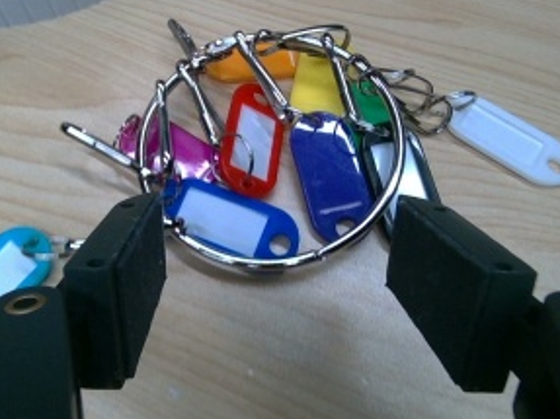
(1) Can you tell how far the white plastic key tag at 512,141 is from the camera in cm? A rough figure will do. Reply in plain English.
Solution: From the viewpoint of this photo, the white plastic key tag at 512,141 is 16 centimetres away.
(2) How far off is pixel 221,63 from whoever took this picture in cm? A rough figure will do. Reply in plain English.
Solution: In this image, the depth of pixel 221,63 is roughly 16 centimetres.
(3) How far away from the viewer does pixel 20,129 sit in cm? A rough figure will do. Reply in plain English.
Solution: In this image, the depth of pixel 20,129 is roughly 15 centimetres.
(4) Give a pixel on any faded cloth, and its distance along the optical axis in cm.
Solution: No faded cloth in view, so I can't say.
